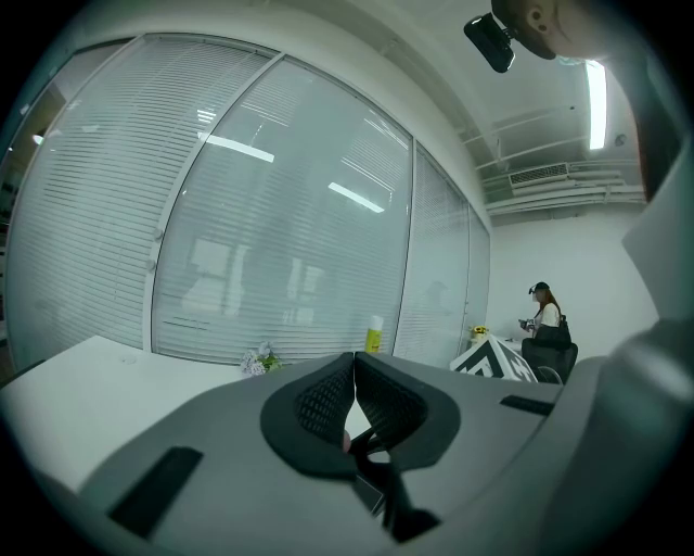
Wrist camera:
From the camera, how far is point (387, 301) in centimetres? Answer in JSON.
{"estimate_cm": 84}
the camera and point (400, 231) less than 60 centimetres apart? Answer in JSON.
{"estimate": false}
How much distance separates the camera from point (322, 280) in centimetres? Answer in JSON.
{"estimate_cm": 65}
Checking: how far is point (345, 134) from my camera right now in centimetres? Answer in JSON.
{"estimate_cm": 69}
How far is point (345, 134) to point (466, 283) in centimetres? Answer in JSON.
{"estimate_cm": 168}
